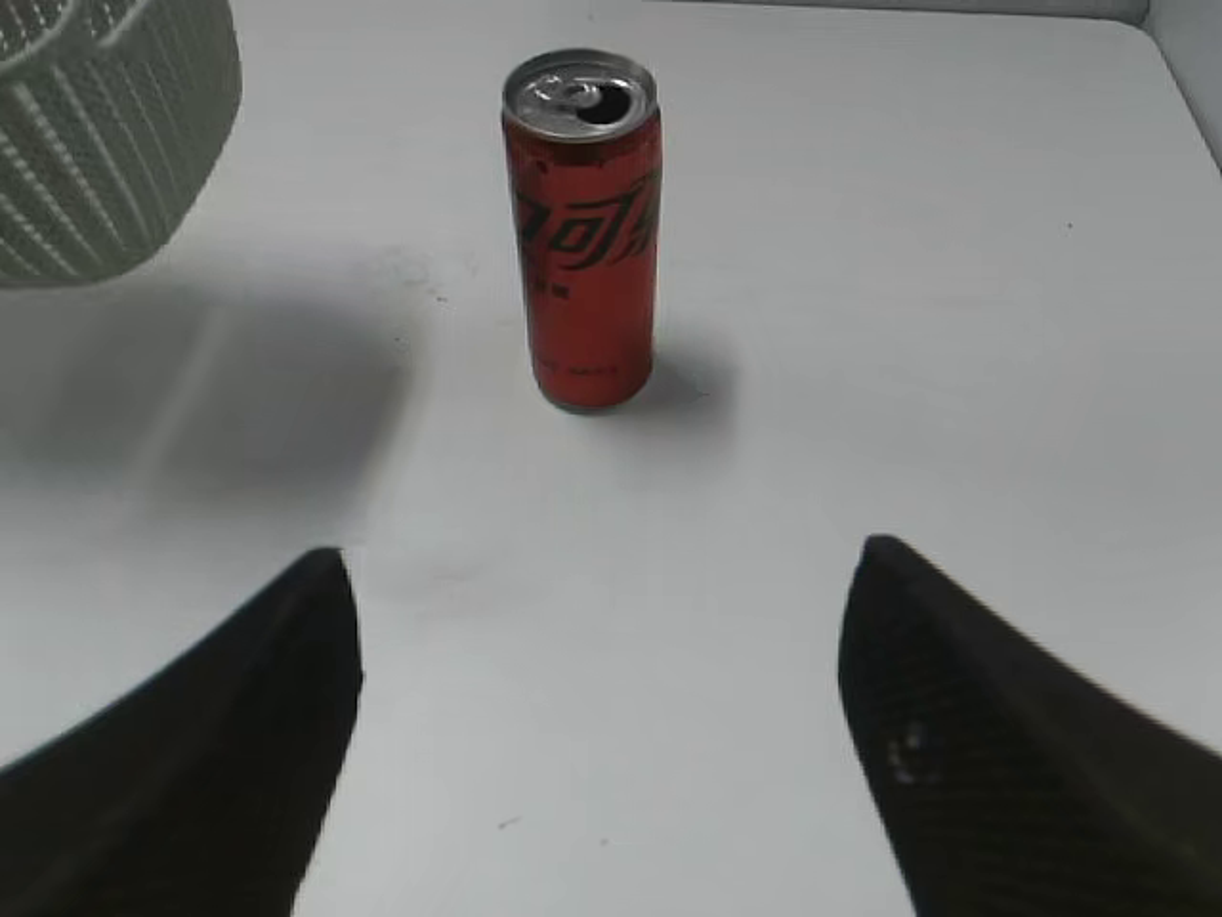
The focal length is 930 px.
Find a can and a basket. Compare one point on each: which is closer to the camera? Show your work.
Can: at (583, 228), depth ≈ 32.5 cm
Basket: at (105, 134), depth ≈ 27.6 cm
Depths: 27.6 < 32.5
Answer: basket
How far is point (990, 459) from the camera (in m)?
0.390
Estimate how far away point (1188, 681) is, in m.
0.328
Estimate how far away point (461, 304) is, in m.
0.449
